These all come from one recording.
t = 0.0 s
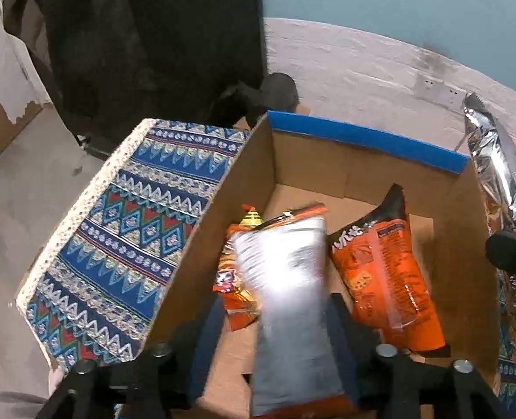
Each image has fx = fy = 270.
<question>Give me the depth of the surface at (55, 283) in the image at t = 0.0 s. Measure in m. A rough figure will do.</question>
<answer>0.27 metres</answer>
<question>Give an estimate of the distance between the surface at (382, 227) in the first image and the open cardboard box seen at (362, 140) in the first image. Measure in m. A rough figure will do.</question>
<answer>0.09 metres</answer>
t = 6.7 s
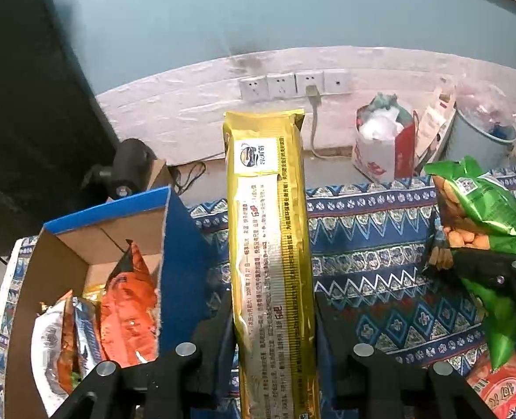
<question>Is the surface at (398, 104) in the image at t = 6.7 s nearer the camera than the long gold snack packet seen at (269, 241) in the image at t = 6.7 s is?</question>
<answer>No</answer>
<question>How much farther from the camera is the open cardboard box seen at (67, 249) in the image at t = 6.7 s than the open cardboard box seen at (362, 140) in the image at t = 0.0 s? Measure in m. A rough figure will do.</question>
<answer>0.07 metres</answer>
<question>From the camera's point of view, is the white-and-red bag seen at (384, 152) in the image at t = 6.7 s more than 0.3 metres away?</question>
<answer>Yes</answer>
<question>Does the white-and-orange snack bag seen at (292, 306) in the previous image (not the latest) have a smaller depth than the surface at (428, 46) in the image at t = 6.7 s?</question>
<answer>Yes</answer>
